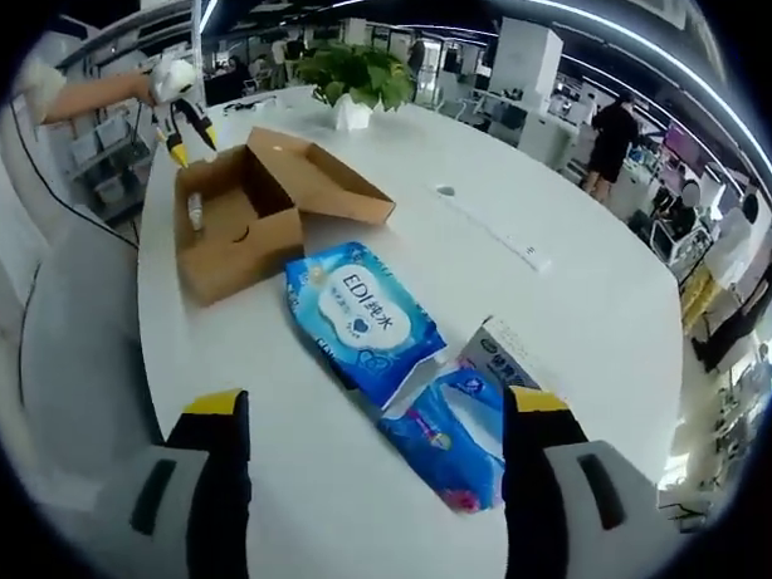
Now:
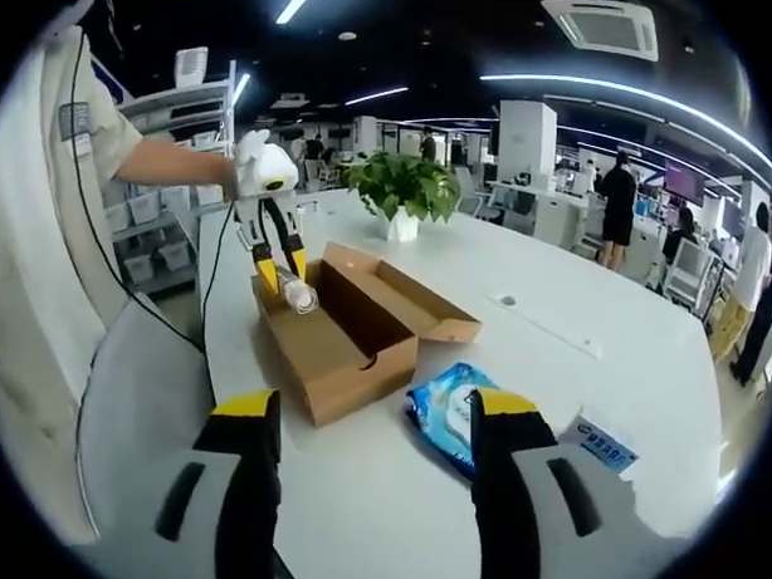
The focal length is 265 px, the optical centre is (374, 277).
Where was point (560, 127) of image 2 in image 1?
[564, 56]
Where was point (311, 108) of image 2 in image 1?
[294, 11]
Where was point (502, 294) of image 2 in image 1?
[442, 184]
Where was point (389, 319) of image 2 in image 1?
[282, 194]
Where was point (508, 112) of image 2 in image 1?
[509, 29]
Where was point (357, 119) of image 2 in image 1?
[345, 21]
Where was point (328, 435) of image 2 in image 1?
[213, 311]
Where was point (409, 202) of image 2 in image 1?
[355, 90]
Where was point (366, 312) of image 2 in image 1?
[270, 189]
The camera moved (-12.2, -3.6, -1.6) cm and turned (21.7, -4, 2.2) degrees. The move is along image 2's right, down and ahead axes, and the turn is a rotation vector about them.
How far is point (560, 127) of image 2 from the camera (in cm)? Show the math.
In image 1: (564, 56)
Lens distortion: too large to triangulate
Depth by eye ≈ 429.0 cm
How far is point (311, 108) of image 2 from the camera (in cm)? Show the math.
In image 1: (294, 11)
Lens distortion: too large to triangulate
Depth by eye ≈ 549.7 cm
